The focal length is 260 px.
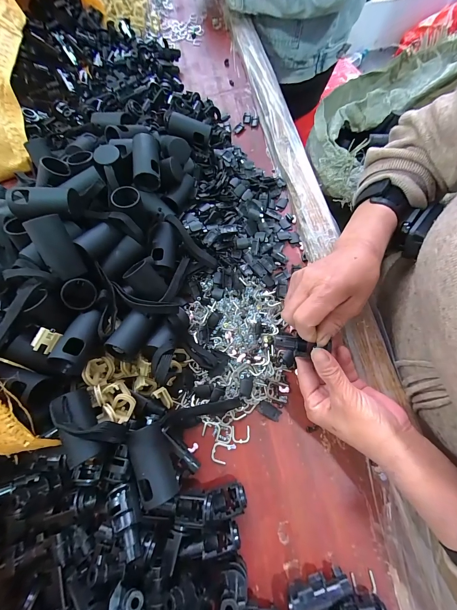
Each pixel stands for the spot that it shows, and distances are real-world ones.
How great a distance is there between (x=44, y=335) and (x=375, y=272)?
31.7 cm

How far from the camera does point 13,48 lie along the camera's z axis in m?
0.395

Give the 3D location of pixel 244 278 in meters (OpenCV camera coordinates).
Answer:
(0.020, -0.033, 0.327)

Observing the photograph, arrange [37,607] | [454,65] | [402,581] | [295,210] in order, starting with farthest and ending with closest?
[454,65]
[295,210]
[402,581]
[37,607]

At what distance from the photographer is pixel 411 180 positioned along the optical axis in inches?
10.71

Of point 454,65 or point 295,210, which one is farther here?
point 454,65

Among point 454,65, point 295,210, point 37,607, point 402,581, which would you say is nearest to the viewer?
point 37,607

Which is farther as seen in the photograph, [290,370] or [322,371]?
[290,370]

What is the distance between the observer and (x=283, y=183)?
15.37 inches

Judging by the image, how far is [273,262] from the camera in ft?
1.108

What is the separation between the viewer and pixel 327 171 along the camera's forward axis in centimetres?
38.4

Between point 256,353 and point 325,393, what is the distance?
0.268 feet

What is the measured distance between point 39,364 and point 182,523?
19.4 centimetres

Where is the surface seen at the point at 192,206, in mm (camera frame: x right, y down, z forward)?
(-50, -139, 363)

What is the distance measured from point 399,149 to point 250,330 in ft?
0.831

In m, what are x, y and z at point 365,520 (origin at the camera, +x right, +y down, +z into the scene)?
(0.130, 0.203, 0.244)

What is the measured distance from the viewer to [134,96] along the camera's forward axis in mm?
442

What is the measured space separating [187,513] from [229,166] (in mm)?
417

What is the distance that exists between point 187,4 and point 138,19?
14.1 centimetres

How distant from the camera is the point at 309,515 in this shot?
248 mm

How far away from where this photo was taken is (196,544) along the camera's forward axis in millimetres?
232

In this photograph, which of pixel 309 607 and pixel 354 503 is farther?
pixel 354 503

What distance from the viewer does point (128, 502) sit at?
0.219m
